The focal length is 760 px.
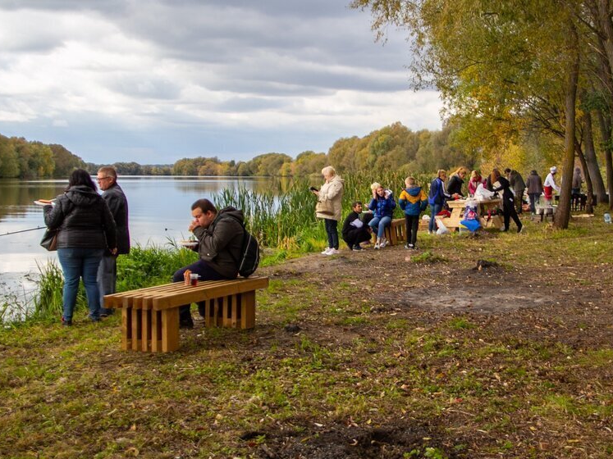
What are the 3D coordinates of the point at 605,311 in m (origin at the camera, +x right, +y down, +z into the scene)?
(3.25, 0.89, 8.14)

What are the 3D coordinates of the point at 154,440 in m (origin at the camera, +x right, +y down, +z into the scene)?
(-0.89, 1.24, 4.52)

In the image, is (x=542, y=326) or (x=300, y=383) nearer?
(x=300, y=383)

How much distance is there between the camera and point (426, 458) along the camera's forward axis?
4136mm

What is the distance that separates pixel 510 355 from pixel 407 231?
871 centimetres

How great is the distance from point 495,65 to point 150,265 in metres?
10.2

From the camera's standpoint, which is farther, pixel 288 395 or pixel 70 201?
pixel 70 201

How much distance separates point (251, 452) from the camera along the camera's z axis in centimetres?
432

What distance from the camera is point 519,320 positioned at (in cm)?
784

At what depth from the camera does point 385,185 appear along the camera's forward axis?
2442cm

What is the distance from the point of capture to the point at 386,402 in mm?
5147

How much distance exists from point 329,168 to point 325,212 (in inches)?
32.8

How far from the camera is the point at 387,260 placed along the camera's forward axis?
1330cm

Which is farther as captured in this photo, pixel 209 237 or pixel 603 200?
pixel 603 200

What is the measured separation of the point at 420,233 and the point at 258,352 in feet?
42.0

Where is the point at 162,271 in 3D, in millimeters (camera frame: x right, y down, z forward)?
(-2475, 726, 13196)

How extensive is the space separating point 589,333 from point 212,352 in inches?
138

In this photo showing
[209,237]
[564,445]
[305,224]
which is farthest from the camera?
[305,224]

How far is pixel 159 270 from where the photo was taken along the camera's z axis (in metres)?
13.3

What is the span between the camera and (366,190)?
23.1 meters

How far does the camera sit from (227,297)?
747cm

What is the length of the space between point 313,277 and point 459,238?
257 inches

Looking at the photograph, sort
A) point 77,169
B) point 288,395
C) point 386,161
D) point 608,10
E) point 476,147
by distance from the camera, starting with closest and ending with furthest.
1. point 288,395
2. point 77,169
3. point 608,10
4. point 476,147
5. point 386,161
